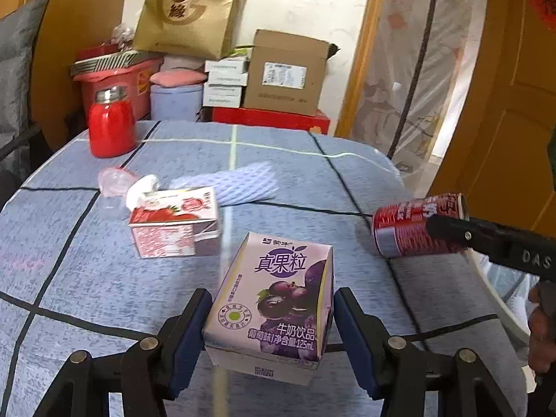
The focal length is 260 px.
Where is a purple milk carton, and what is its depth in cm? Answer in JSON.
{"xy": [268, 322], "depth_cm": 10.2}
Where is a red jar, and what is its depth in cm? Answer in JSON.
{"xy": [111, 127], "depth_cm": 30.0}
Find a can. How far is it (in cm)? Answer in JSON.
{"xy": [397, 225], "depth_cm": 20.2}
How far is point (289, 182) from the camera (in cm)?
32.8
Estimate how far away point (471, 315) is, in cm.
18.7
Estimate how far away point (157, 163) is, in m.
0.32
